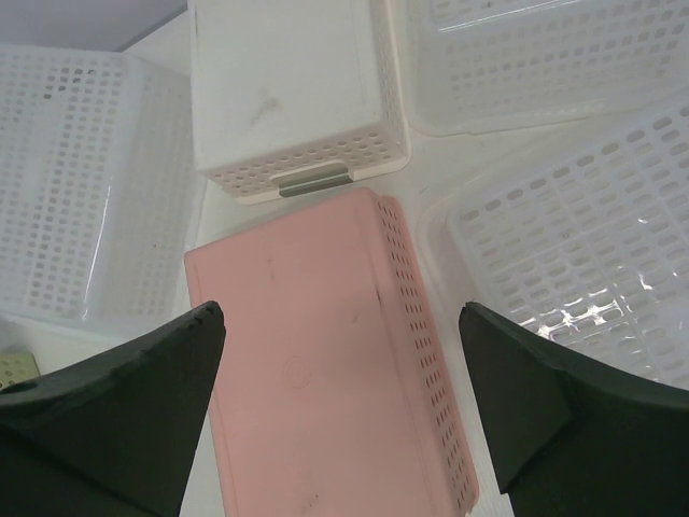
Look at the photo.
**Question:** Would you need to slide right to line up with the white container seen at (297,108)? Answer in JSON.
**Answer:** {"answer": false}

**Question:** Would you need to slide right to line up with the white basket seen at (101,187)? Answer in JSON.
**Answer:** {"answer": false}

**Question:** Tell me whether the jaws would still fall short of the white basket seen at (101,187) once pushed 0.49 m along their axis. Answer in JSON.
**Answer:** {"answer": false}

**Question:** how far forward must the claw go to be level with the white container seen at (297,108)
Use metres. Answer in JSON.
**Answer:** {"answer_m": 0.258}

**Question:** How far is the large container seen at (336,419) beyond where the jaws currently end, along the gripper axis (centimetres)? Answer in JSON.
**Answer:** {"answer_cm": 2.9}

